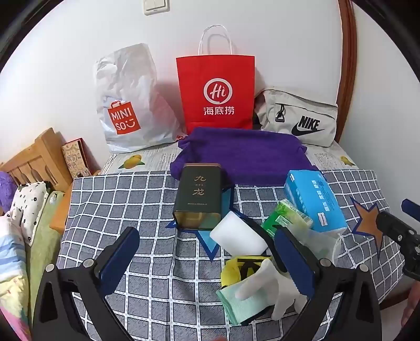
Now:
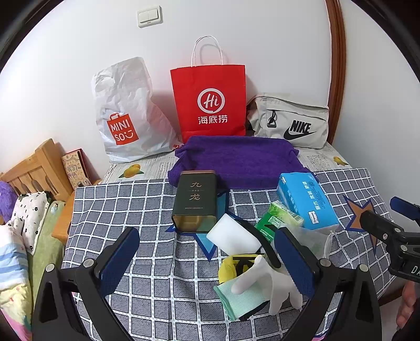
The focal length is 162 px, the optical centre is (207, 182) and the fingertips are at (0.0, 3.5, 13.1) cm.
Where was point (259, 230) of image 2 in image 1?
[266, 230]
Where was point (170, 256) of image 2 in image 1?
[170, 254]
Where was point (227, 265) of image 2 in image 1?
[232, 268]
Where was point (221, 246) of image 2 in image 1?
[224, 246]
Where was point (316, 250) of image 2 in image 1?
[324, 254]
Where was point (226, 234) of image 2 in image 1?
[230, 234]
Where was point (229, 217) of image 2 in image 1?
[234, 215]
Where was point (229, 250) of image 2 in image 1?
[233, 250]
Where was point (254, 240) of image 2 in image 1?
[260, 241]
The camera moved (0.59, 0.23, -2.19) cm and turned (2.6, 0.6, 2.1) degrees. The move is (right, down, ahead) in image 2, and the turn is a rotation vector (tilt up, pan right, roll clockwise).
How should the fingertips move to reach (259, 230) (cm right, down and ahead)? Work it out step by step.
In image 1: (266, 230)
Lens distortion: small
Corrected for the turn = (266, 230) rotated by (-2.6, -0.6, -2.1) degrees = (267, 236)
Parallax in x = 267 - 259 = 8 px, too small to triangulate
Depth: about 27.2 cm
Right of the camera: about 9.4 cm
Down from the camera: about 8.8 cm
Offset = (right, down, depth) - fingertips = (9.4, 8.8, 27.2) - (0.0, 3.5, 13.1) = (9.4, 5.3, 14.1) cm
Would the fingertips close on that exact spot? no
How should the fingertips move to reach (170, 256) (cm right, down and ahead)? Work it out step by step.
In image 1: (170, 254)
Lens distortion: small
Corrected for the turn = (170, 254) rotated by (-2.6, -0.6, -2.1) degrees = (170, 265)
Parallax in y = 265 - 256 = 9 px, too small to triangulate
Depth: about 26.1 cm
Right of the camera: about -6.5 cm
Down from the camera: about 13.2 cm
Offset = (right, down, depth) - fingertips = (-6.5, 13.2, 26.1) - (0.0, 3.5, 13.1) = (-6.5, 9.7, 13.0) cm
Would the fingertips close on that exact spot? no
